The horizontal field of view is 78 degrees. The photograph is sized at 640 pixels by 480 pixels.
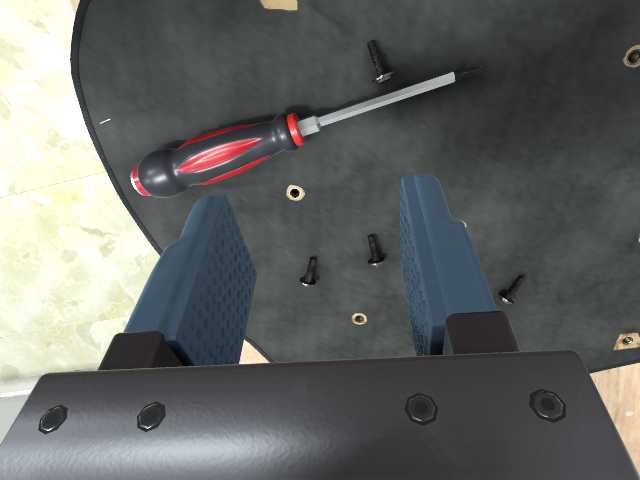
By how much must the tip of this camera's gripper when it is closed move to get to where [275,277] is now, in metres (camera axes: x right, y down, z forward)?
(-0.039, 0.036, 0.214)

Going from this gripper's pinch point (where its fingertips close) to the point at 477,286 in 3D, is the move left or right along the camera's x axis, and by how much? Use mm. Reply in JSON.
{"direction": "right", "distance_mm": 32}

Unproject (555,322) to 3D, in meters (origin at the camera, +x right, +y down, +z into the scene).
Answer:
(0.208, 0.073, 0.348)

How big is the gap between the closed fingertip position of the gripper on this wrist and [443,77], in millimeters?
163

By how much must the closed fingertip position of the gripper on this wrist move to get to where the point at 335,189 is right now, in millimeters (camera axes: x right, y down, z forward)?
(12, -35, 169)

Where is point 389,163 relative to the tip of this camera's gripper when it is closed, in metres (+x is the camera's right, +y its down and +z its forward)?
(0.050, -0.053, 0.156)

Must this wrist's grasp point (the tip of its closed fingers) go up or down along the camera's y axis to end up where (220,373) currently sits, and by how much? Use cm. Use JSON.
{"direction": "down", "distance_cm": 2.6}

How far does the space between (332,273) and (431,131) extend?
0.14 meters

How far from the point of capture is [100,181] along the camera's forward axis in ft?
4.45

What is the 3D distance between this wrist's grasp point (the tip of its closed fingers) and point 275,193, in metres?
0.18

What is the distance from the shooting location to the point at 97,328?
1.71 meters

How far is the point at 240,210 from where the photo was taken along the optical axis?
315mm

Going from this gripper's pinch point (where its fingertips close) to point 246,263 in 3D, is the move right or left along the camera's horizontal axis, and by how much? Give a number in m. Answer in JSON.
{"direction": "left", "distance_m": 0.025}

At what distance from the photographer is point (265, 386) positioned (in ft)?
0.21

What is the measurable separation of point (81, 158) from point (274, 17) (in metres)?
1.33

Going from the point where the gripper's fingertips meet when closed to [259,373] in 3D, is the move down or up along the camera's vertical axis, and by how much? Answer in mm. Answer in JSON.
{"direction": "down", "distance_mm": 26}

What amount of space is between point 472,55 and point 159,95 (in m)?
0.21

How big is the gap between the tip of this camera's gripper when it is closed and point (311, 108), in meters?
0.17

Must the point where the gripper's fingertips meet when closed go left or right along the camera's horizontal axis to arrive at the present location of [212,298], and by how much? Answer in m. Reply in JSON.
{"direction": "left", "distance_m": 0.029}

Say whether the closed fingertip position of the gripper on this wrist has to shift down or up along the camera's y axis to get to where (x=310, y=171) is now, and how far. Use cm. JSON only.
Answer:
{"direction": "up", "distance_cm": 4.8}
